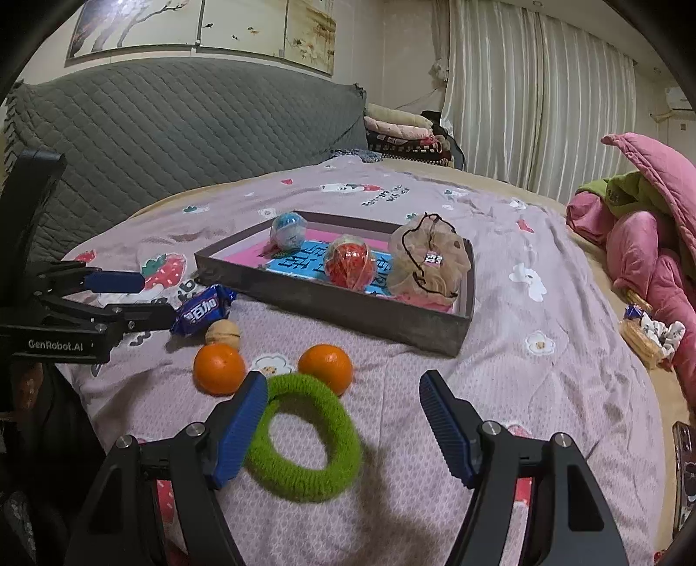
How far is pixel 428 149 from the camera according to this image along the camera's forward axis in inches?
66.17

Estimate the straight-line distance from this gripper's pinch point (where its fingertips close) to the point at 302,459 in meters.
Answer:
0.060

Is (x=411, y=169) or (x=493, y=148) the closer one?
(x=411, y=169)

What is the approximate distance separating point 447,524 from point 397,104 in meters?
3.109

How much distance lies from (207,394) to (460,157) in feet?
9.016

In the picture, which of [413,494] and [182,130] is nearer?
[413,494]

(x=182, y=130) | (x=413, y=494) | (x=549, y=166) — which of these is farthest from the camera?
(x=549, y=166)

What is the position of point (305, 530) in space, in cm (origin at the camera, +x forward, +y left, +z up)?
(10.0, 2.0, -11.6)

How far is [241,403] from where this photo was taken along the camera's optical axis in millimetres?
89

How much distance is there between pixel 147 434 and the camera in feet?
0.442

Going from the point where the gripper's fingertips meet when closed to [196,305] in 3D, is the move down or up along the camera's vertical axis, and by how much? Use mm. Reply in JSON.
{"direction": "up", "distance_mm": 36}

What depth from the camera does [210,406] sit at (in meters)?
0.160

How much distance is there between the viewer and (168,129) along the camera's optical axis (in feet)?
1.907

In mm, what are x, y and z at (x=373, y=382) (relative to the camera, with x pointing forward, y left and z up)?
(188, -20, -57)

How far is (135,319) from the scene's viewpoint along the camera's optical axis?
12.8cm

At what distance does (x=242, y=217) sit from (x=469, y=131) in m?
2.638

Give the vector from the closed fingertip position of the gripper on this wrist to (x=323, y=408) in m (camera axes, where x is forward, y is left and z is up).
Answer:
(0.022, 0.014, -0.025)

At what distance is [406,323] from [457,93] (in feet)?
9.461

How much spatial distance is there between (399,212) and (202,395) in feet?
1.698

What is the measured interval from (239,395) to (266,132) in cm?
121.1

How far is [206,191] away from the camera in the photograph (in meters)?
0.712

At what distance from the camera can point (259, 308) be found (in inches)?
9.92

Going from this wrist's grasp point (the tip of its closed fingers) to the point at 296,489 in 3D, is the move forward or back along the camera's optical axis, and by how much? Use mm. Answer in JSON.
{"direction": "back", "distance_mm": 22}

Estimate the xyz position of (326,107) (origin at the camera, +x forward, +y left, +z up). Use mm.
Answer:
(1257, 114, 1161)

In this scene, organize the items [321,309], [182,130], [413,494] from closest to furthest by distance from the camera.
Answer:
[413,494] → [321,309] → [182,130]

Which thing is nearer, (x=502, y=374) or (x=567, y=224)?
(x=502, y=374)

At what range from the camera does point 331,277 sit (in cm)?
25.3
